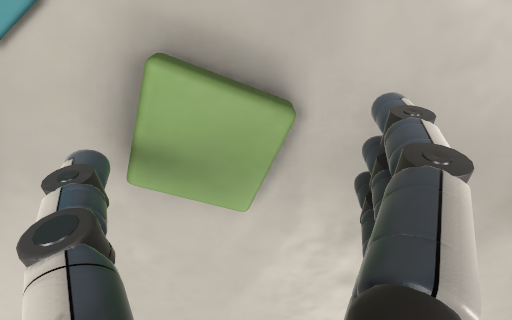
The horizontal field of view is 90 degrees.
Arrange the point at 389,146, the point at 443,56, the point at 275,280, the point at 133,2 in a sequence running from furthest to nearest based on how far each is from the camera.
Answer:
the point at 275,280, the point at 443,56, the point at 133,2, the point at 389,146

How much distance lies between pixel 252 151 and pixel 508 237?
0.956 ft

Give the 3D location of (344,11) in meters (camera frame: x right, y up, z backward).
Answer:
(0.049, 0.082, -0.142)

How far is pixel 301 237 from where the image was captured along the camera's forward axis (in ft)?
0.81

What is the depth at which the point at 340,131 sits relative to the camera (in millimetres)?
184

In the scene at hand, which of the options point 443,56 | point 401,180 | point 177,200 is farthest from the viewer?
point 177,200

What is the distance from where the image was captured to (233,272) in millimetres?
271

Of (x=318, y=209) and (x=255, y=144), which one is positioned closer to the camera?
(x=255, y=144)

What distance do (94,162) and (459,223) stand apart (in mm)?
137

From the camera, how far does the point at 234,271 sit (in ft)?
0.89

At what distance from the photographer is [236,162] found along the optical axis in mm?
167

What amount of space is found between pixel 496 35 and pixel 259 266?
0.26m

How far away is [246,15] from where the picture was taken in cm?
14.1

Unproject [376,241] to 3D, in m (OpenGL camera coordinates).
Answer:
(0.026, -0.017, -0.055)

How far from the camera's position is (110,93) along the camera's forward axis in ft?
0.53

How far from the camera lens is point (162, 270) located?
26.2cm

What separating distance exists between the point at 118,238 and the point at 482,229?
0.35 meters

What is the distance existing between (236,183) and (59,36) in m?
0.13

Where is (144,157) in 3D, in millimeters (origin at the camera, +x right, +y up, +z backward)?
(-70, 2, -162)

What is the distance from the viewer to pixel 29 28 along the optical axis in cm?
13.9

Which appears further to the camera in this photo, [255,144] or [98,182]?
[255,144]

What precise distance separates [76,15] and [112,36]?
1.9 centimetres
